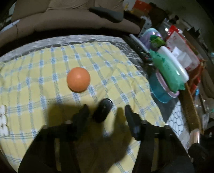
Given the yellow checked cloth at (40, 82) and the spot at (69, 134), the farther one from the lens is the yellow checked cloth at (40, 82).
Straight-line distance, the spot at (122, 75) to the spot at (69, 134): 155 mm.
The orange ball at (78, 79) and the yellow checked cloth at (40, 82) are 77 mm apart.
